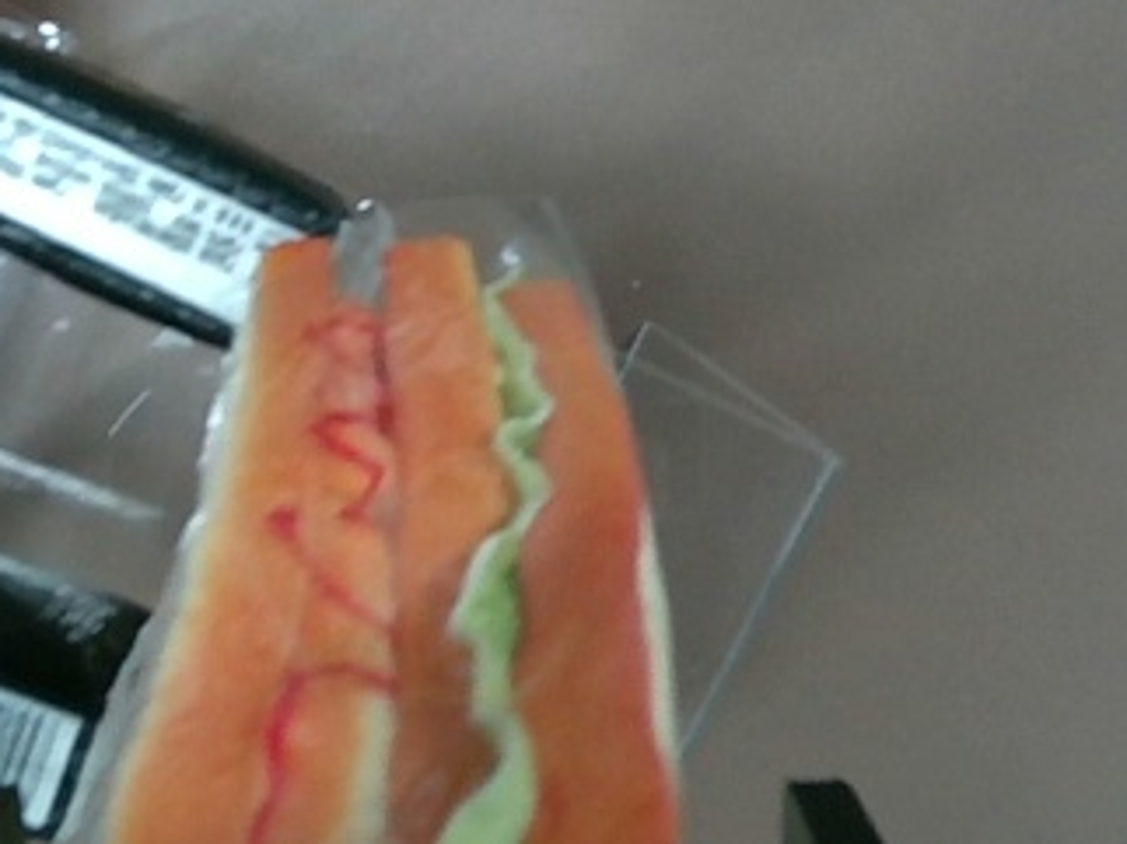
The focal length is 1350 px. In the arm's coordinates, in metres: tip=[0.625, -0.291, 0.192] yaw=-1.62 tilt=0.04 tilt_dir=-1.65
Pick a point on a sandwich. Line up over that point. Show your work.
Sandwich: pixel (404, 723)
Going straight down, the gripper lands at: (417, 801)
Gap right in the picture ≈ 0.001 m
Gap up in the picture ≈ 0.023 m
Picture right, in the arm's axes = (cos(yaw), sin(yaw)) = (cos(-1.62), sin(-1.62)) = (-0.049, -0.999)
Picture up, in the arm's axes = (-sin(yaw), cos(yaw)) = (0.999, -0.049)
Move = gap right · picture right + gap up · picture up = 0.001 · (-0.049, -0.999) + 0.023 · (0.999, -0.049) = (0.023, -0.002) m
New position = tip + move = (0.625, -0.291) + (0.023, -0.002) = (0.648, -0.293) m
Length of the move = √(0.023² + (-0.002)²) = 0.023 m
Lined up to begin with (within 0.02 m)? 0.023 ≥ 0.02, so no
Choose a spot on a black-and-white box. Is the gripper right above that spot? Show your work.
Black-and-white box: pixel (89, 180)
Going straight down, the gripper lands at: (417, 801)
Gap right in the picture ≈ -0.049 m
Gap up in the picture ≈ 0.072 m
Picture right, in the arm's axes = (cos(yaw), sin(yaw)) = (cos(-1.62), sin(-1.62)) = (-0.049, -0.999)
Picture up, in the arm's axes = (-sin(yaw), cos(yaw)) = (0.999, -0.049)
Move = gap right · picture right + gap up · picture up = -0.049 · (-0.049, -0.999) + 0.072 · (0.999, -0.049) = (0.074, 0.045) m
New position = tip + move = (0.625, -0.291) + (0.074, 0.045) = (0.699, -0.246) m
Length of the move = √(0.074² + 0.045²) = 0.087 m
Lined up (within 0.02 m)? 0.087 ≥ 0.02, so no
